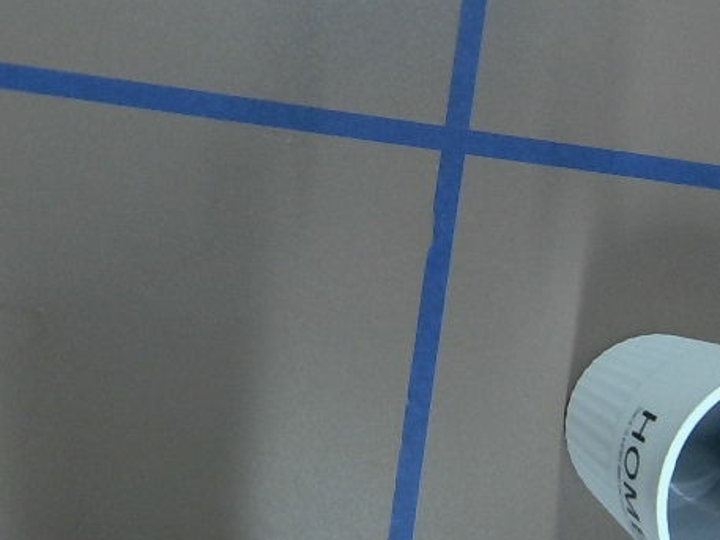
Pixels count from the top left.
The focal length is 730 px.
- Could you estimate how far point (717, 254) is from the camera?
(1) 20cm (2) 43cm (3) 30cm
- 3
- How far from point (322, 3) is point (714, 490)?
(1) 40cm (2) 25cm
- 2
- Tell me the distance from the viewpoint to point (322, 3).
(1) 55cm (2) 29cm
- 2
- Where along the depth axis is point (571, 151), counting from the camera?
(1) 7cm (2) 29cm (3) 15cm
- 2
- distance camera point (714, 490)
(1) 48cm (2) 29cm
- 2
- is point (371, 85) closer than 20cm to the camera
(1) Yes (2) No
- 2
